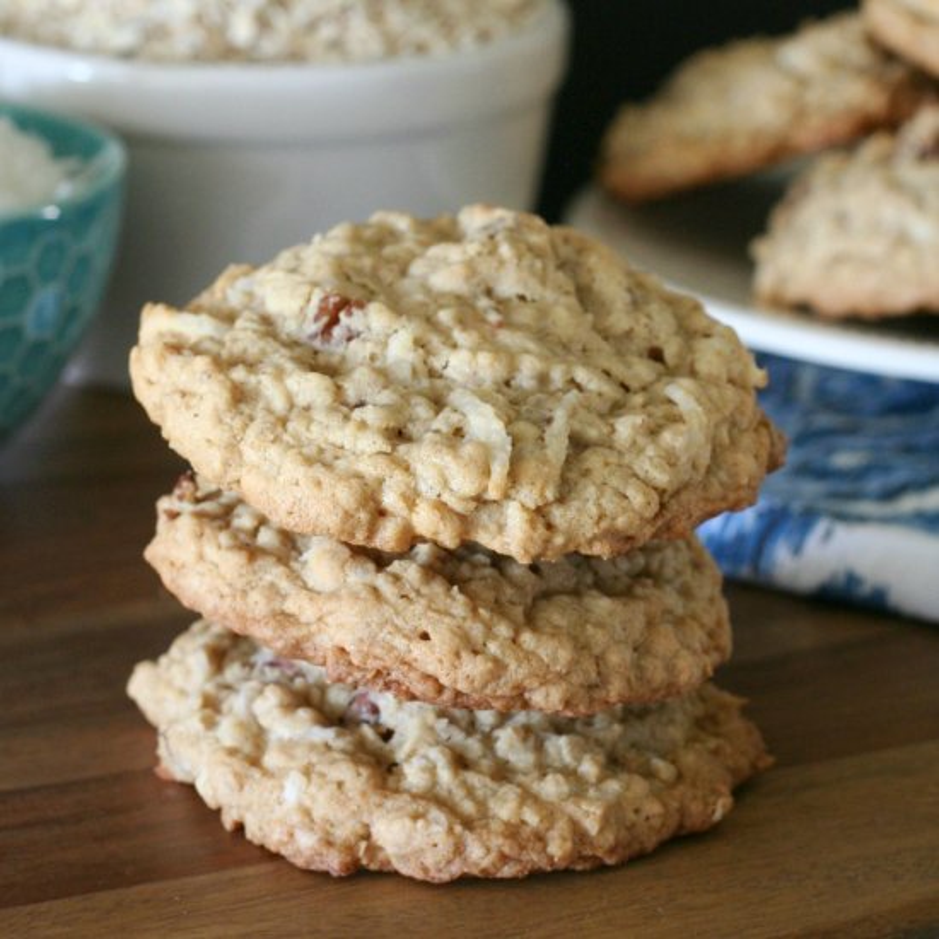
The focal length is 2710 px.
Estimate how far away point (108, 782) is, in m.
0.348
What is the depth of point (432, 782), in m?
0.326
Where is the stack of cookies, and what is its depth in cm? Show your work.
Position in the image: (448, 550)
Opposite edges: (407, 217), (489, 873)
Span in the image = √((489 − 407)² + (873 − 217)²) = 661 px
Actual span ≈ 8.0 cm
Distance = focal length × actual span ÷ span in the image = 2710 × 8.0 ÷ 661 = 32.8 cm
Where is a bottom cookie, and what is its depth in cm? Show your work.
Position in the image: (436, 769)
Opposite edges: (159, 738), (728, 799)
Span in the image = √((728 − 159)² + (799 − 738)²) = 572 px
Actual span ≈ 7.0 cm
Distance = focal length × actual span ÷ span in the image = 2710 × 7.0 ÷ 572 = 33.2 cm
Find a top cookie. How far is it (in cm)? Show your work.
Position in the image: (460, 391)
Opposite edges: (132, 361), (767, 422)
Span in the image = √((767 − 132)² + (422 − 361)²) = 638 px
Actual span ≈ 7.7 cm
Distance = focal length × actual span ÷ span in the image = 2710 × 7.7 ÷ 638 = 32.7 cm
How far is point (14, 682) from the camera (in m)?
0.375
